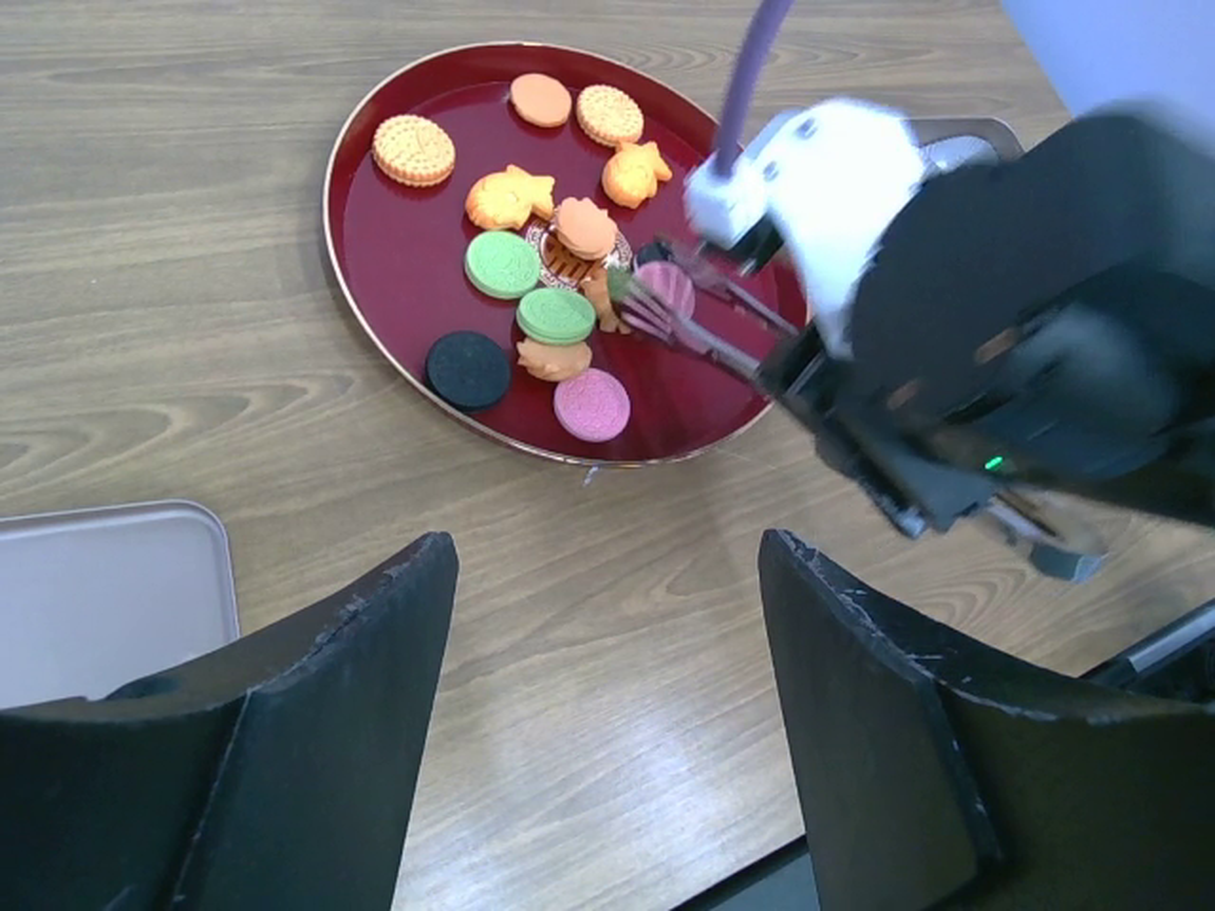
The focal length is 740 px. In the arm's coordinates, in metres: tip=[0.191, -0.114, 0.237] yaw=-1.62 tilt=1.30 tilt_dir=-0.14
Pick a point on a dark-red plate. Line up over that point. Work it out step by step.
Dark-red plate: at (380, 247)
Going straight down, the gripper lands at: (460, 680)
Error right in the image ~ -0.062 m
Error up in the image ~ 0.232 m
Image right, in the arm's axes = (cos(yaw), sin(yaw)) = (cos(-1.62), sin(-1.62)) = (-0.049, -0.999)
Image up, in the arm's axes = (-sin(yaw), cos(yaw)) = (0.999, -0.049)
Move = error right * image right + error up * image up = -0.062 * (-0.049, -0.999) + 0.232 * (0.999, -0.049) = (0.235, 0.051) m
New position = tip + move = (0.191, -0.114) + (0.235, 0.051) = (0.426, -0.063) m
Distance to move = sqrt(0.235**2 + 0.051**2) = 0.240 m
Lined up to begin with (within 0.02 m)? 0.240 >= 0.02, so no
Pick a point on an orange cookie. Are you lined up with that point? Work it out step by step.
Orange cookie: at (583, 232)
Going straight down, the gripper lands at: (460, 680)
Error right in the image ~ 0.051 m
Error up in the image ~ 0.260 m
Image right, in the arm's axes = (cos(yaw), sin(yaw)) = (cos(-1.62), sin(-1.62)) = (-0.049, -0.999)
Image up, in the arm's axes = (-sin(yaw), cos(yaw)) = (0.999, -0.049)
Move = error right * image right + error up * image up = 0.051 * (-0.049, -0.999) + 0.260 * (0.999, -0.049) = (0.257, -0.064) m
New position = tip + move = (0.191, -0.114) + (0.257, -0.064) = (0.448, -0.178) m
Distance to move = sqrt(0.257**2 + (-0.064)**2) = 0.265 m
Lined up (within 0.02 m)? 0.265 >= 0.02, so no
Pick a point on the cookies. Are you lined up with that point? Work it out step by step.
Cookies: at (504, 262)
Going straight down, the gripper lands at: (460, 680)
Error right in the image ~ 0.007 m
Error up in the image ~ 0.233 m
Image right, in the arm's axes = (cos(yaw), sin(yaw)) = (cos(-1.62), sin(-1.62)) = (-0.049, -0.999)
Image up, in the arm's axes = (-sin(yaw), cos(yaw)) = (0.999, -0.049)
Move = error right * image right + error up * image up = 0.007 * (-0.049, -0.999) + 0.233 * (0.999, -0.049) = (0.232, -0.018) m
New position = tip + move = (0.191, -0.114) + (0.232, -0.018) = (0.423, -0.132) m
Distance to move = sqrt(0.232**2 + (-0.018)**2) = 0.233 m
Lined up (within 0.02 m)? 0.233 >= 0.02, so no
